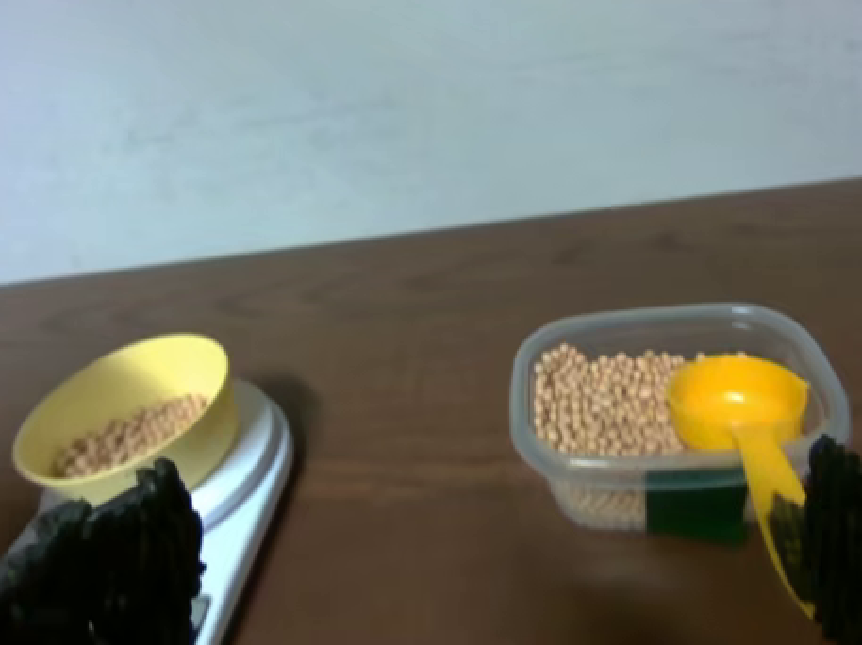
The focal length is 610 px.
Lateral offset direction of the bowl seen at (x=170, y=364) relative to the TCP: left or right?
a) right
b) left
b
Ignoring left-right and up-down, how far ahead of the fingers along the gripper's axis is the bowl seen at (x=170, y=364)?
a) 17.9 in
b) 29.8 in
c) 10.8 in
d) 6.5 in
c
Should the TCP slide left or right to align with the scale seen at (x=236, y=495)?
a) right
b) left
b
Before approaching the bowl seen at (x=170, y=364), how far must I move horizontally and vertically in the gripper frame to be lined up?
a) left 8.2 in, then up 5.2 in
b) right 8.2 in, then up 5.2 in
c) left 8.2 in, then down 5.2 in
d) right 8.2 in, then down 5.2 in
c
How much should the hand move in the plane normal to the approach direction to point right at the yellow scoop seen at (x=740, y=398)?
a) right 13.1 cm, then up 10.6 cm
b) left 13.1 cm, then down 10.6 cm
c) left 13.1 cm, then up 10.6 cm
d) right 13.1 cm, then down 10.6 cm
d
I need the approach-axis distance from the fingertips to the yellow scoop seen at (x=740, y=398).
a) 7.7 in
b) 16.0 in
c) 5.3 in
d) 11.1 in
a
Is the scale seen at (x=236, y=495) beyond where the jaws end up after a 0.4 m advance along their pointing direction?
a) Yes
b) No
b
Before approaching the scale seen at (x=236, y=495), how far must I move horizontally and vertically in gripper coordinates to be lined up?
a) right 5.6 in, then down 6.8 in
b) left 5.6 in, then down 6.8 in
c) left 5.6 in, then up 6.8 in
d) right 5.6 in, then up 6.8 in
b
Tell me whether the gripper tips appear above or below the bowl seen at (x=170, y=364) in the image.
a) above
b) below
b
